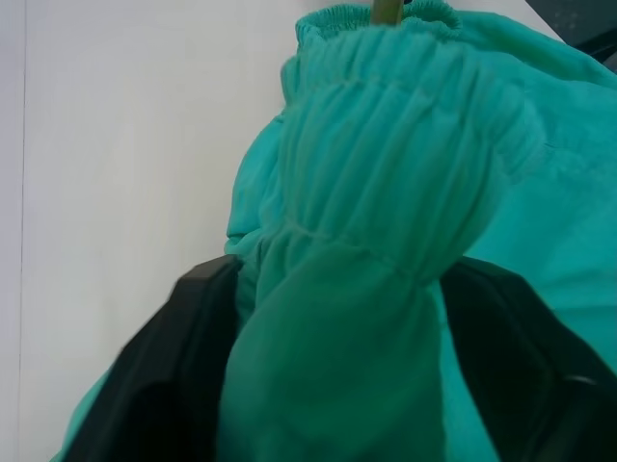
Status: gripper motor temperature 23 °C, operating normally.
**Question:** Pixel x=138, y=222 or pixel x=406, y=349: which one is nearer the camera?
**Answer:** Pixel x=406, y=349.

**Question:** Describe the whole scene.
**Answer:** A teal-green piece of fabric with a gathered, elastic-looking band is bunched up between dark gripper fingers. More of the same fabric spreads out behind it over a pale, whitish surface. A dark area shows in the top right corner.

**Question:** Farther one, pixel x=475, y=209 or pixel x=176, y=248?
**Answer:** Pixel x=176, y=248.

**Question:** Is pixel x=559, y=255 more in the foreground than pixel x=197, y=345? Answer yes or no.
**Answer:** No.

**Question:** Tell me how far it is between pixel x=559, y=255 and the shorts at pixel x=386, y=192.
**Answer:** Roughly 13.8cm.

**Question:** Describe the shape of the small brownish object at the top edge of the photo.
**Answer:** Narrow and straight, like a strip

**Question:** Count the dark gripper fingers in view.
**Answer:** Two

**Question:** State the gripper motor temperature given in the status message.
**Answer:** 23 °C

